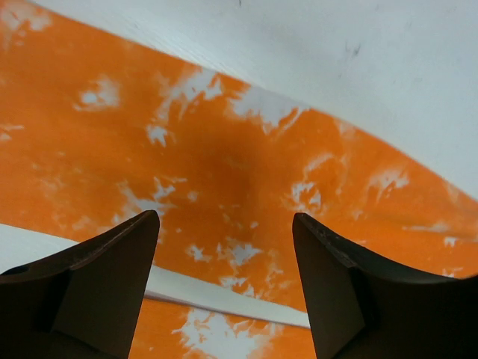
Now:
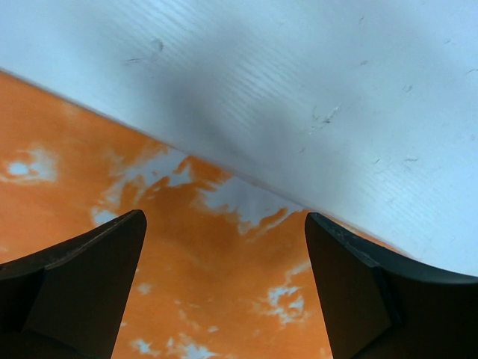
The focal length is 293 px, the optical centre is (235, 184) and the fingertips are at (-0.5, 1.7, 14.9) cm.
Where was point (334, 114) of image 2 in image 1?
[360, 46]
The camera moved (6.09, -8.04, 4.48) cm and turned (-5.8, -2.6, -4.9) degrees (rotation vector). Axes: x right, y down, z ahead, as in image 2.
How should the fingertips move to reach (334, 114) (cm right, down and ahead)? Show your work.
Same point in image 1: (360, 46)
Lens distortion: small
With the camera's turn undone = (360, 46) rotated by (5.8, 2.6, 4.9) degrees = (397, 17)
Shift in y = 17 - 114 = -97 px
Pixels from centre = 17 - 184 = -167 px
Depth = (focal length * move down - pixels from centre * move ahead) / shift = (293 * (-8.04) - (-167) * 4.48) / (-97) = (-2355.72 - (-748.16)) / (-97) = -1607.56 / (-97) = 16.6 cm
Right of the camera = (x - centre x) * depth / focal length = (334 - 235) * 16.6 / 293 = 5.6 cm
Down from the camera = (y - centre y) * depth / focal length = (114 - 184) * 16.6 / 293 = -4.0 cm
From the fingertips = (right, down, depth) - fingertips = (5.6, -4.0, 16.6) - (-0.5, 1.7, 14.9) = (6.1, -5.7, 1.7) cm
Between the fingers? no
